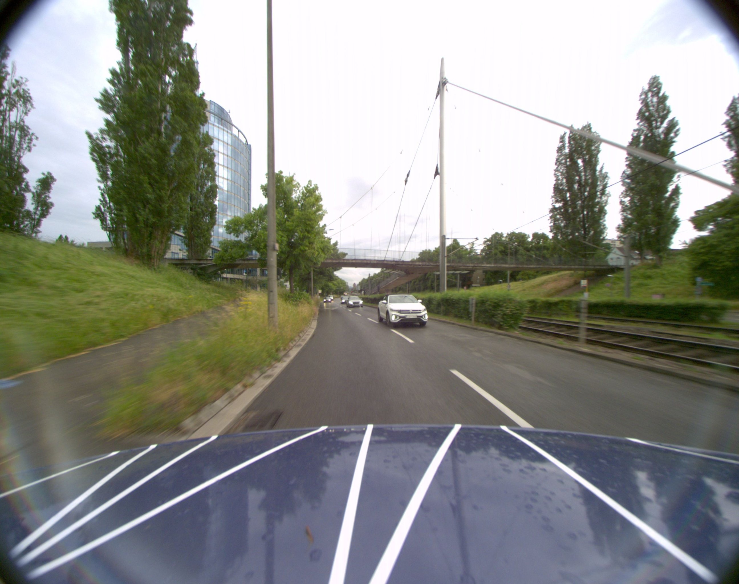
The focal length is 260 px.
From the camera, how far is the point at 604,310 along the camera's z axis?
17.6m

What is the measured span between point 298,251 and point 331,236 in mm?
16254

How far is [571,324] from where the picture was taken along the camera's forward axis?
39.9 feet

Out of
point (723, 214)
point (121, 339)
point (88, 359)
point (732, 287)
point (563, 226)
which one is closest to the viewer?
point (88, 359)

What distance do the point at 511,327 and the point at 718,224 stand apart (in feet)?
118

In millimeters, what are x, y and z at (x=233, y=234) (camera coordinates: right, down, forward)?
(-9336, -4124, 17665)

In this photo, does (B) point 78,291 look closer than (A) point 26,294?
No

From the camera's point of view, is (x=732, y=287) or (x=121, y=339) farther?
(x=732, y=287)

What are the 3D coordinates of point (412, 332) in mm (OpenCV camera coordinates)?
(1747, 1568, 10798)

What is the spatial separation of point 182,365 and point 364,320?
481 inches

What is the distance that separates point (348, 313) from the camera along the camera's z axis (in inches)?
906

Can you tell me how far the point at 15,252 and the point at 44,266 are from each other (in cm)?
101

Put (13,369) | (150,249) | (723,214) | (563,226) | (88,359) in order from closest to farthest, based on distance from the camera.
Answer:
(13,369)
(88,359)
(150,249)
(723,214)
(563,226)

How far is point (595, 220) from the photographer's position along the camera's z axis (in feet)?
153

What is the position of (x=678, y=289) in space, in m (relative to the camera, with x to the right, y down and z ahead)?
(35.52, -0.61, 30.01)

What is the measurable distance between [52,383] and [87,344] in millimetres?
2073

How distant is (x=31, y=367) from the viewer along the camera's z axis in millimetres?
4662

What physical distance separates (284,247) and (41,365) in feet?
44.9

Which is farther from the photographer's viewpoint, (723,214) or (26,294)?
(723,214)

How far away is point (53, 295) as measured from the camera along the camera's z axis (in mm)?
7959

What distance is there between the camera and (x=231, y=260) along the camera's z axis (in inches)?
756

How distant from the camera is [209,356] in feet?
13.8

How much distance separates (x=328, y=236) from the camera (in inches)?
1638
